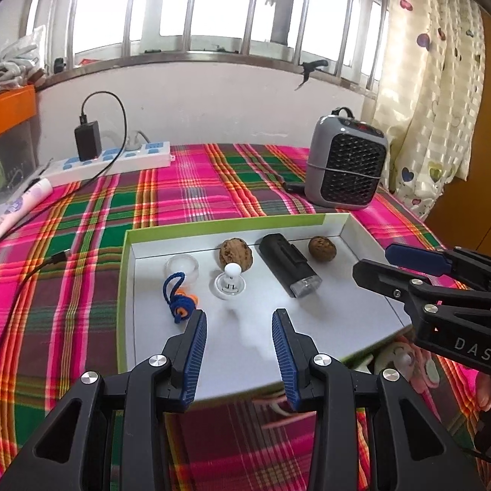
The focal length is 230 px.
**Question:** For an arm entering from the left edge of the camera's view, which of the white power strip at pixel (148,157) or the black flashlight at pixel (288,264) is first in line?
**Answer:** the white power strip

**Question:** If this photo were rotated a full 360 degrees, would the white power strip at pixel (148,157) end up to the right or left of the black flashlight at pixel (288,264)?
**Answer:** left

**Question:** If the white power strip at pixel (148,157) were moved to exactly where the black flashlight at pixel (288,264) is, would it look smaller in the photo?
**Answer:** no

